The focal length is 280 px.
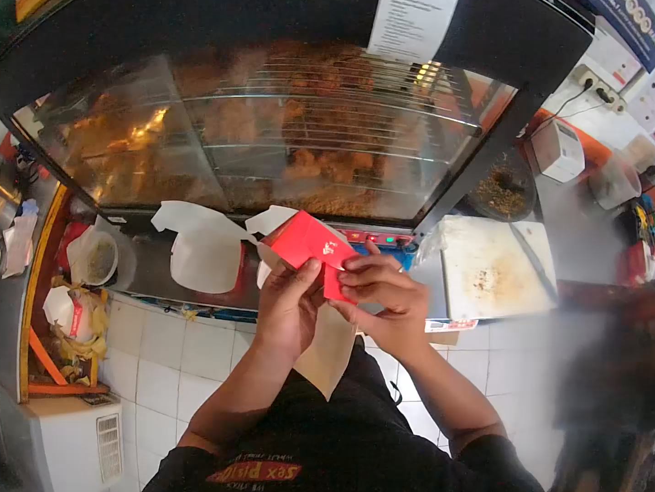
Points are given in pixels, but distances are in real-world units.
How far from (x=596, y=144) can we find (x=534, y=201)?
1.814 feet

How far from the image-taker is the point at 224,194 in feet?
1.963

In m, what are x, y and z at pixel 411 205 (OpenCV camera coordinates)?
(0.185, -0.091, 0.601)

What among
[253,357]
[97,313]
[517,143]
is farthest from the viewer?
[97,313]

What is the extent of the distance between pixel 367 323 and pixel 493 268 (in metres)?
0.597

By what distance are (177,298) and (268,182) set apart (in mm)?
595

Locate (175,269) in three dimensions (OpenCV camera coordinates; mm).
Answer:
(-366, 55, 606)

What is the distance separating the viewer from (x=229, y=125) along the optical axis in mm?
436

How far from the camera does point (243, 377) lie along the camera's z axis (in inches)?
12.61

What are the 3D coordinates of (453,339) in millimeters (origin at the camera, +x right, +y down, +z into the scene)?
(593, 440, 1183)

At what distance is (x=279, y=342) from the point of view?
1.014 ft

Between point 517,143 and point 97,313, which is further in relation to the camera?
point 97,313

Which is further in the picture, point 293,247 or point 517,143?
point 517,143

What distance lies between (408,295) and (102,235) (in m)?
0.826

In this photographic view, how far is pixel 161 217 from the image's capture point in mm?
574

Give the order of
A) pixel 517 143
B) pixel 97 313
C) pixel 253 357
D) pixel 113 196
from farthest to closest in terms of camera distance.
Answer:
pixel 97 313
pixel 517 143
pixel 113 196
pixel 253 357

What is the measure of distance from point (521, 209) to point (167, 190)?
1005mm

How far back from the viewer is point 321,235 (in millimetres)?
333

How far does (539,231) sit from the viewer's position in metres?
0.774

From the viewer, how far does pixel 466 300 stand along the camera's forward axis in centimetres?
67.0

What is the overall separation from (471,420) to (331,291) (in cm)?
28.0

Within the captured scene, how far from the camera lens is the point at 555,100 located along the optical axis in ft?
2.403
